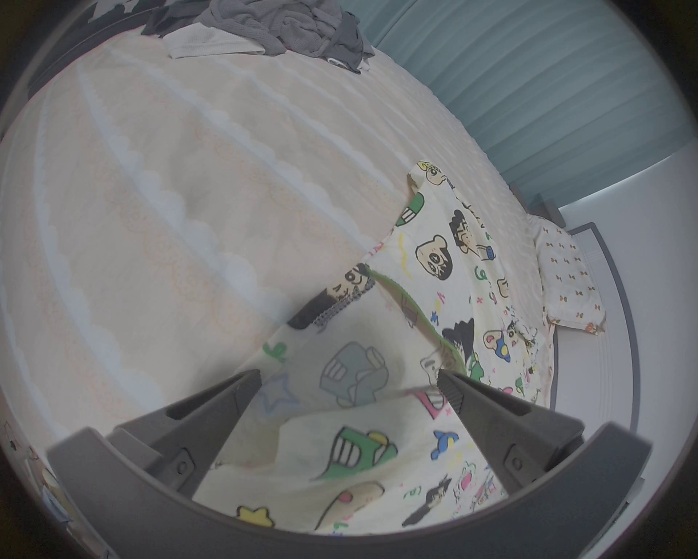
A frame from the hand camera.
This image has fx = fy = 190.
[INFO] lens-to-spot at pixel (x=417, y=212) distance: 0.159 meters
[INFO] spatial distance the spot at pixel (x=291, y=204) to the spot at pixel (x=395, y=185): 0.118 meters
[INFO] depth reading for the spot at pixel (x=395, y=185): 0.182 meters
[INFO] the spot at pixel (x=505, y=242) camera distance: 0.355 meters
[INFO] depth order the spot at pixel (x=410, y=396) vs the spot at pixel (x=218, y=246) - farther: The spot at pixel (x=410, y=396)
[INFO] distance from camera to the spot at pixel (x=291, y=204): 0.118 meters
